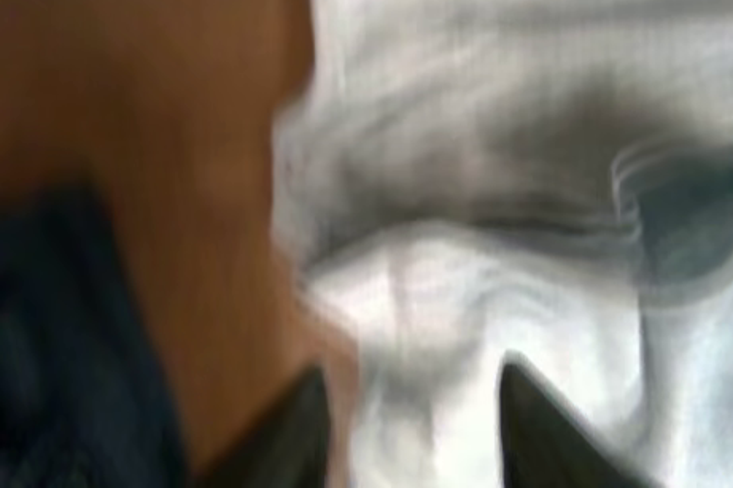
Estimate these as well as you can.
Fingertips: closer than 6 cm to the navy garment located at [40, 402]?
[A] No
[B] Yes
[A]
